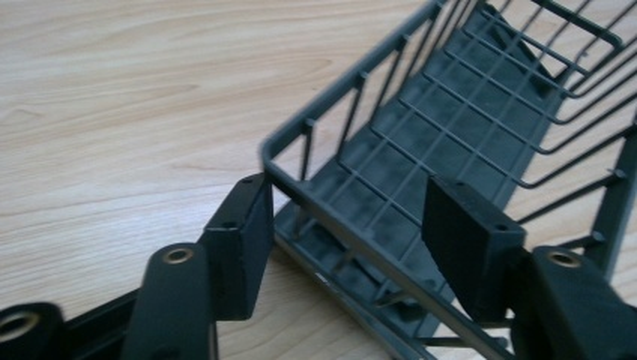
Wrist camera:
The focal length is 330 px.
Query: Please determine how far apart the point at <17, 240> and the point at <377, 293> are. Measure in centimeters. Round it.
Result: About 18 cm.
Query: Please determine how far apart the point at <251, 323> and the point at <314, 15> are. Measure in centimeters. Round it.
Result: About 24 cm.
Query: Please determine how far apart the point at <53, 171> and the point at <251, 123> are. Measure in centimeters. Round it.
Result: About 11 cm.
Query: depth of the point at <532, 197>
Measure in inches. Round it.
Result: About 9 in.
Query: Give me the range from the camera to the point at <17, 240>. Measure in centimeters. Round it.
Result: About 16 cm.
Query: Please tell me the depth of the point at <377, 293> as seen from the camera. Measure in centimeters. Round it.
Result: About 16 cm.
